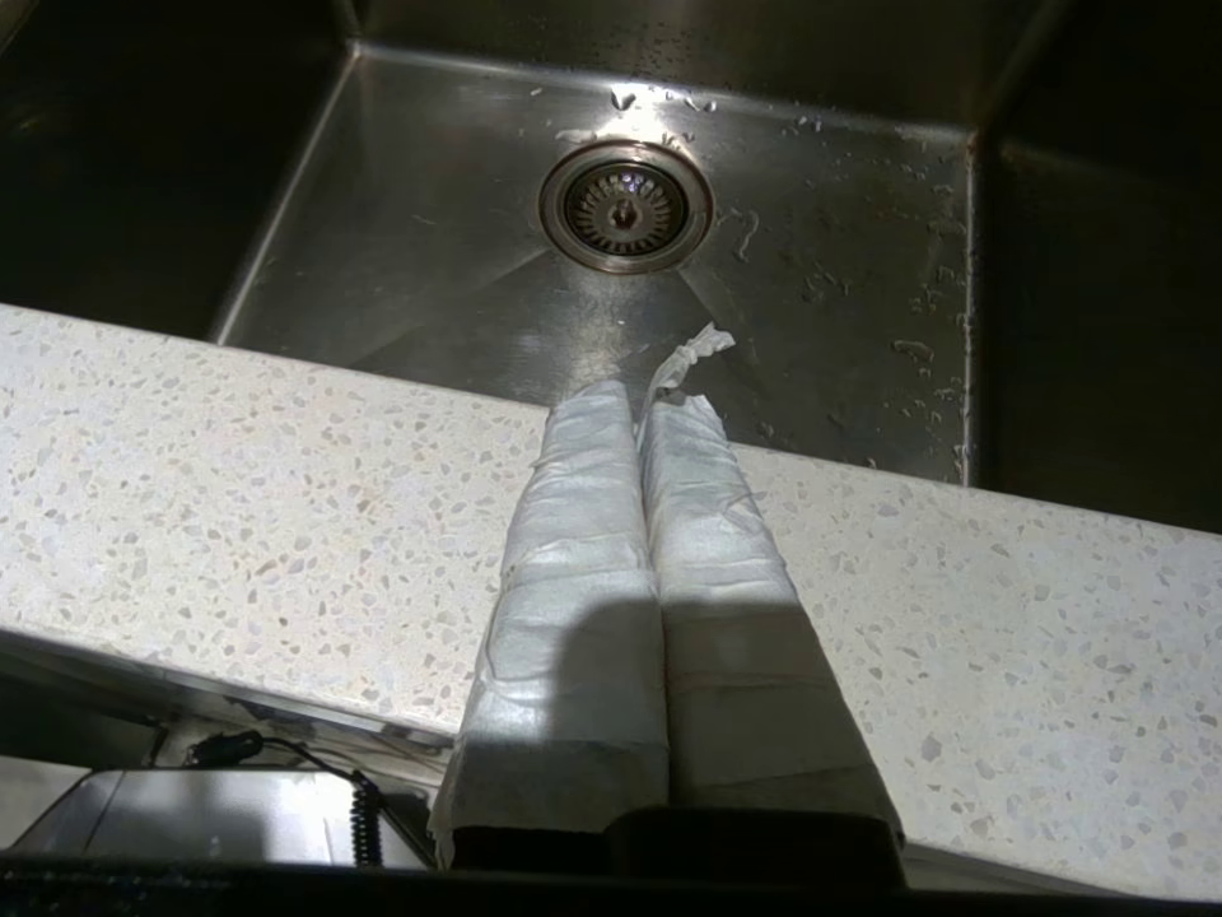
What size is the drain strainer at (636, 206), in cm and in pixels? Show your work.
Real size ≈ 11.4 cm
Opposite edges: (541, 214), (708, 201)
Size in the image = √((708 − 541)² + (214 − 201)²) = 168 px
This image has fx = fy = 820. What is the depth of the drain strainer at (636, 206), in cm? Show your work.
Distance = focal length × real size / size in the image = 820 × 11.4 / 168 = 55.6 cm
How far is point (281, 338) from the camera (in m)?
0.53
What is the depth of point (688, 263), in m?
0.54
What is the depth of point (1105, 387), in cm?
36.3
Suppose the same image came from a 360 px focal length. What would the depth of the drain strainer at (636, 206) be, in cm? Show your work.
Distance = focal length × real size / size in the image = 360 × 11.4 / 168 = 24.4 cm
